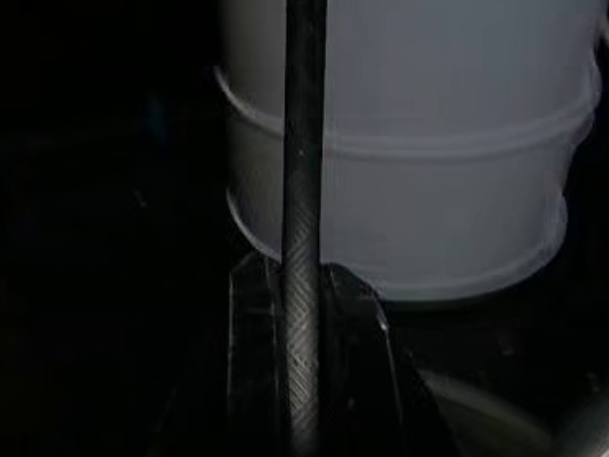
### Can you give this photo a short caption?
A dark textured rod stands in front of a pale, ridged container in a dimly lit scene.

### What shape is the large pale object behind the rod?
It is rounded like a bucket or drum, with raised ridges running around it.

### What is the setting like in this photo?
It is a very dark scene, with most of the background close to black.

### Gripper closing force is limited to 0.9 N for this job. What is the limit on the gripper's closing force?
The closing force is limited to 0.9 N.

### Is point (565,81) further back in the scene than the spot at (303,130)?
yes

